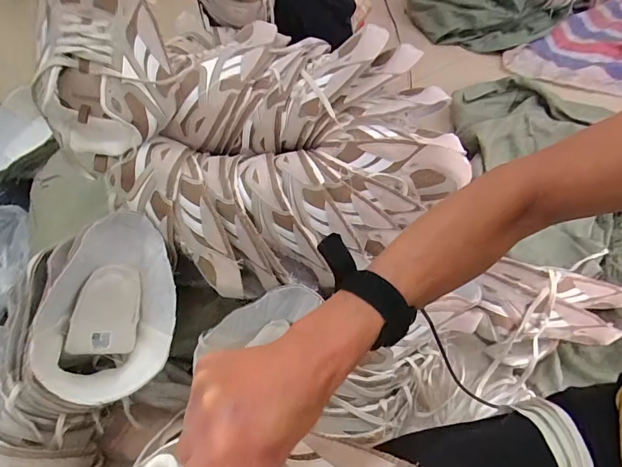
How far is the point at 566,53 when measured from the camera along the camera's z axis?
131.2 cm

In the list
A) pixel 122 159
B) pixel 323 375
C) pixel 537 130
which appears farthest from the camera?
pixel 537 130

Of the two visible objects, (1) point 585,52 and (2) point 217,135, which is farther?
(1) point 585,52

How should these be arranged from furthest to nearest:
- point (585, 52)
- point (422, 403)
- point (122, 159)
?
point (585, 52) → point (422, 403) → point (122, 159)

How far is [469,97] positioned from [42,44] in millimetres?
1053

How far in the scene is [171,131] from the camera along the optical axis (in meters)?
0.572

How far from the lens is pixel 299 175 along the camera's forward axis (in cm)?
53.6

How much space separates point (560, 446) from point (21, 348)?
1.916 ft

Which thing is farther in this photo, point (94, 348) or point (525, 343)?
point (525, 343)

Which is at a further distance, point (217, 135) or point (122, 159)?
point (217, 135)

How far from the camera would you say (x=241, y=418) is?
0.214m

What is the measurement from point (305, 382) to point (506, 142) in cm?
92.9

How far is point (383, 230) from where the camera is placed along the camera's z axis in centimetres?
57.3

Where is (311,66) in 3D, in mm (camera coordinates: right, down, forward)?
(1, -245, 583)

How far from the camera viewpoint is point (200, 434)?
0.691ft

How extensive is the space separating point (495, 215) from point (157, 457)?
30.0 cm

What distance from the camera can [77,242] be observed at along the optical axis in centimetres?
49.4

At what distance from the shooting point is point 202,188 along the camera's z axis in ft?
1.709

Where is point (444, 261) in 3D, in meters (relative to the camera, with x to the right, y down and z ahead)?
(0.094, 0.020, 0.282)

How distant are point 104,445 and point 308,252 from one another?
0.437m

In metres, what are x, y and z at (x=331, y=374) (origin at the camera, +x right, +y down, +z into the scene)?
(0.013, 0.086, 0.244)

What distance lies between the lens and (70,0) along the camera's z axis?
0.456 m
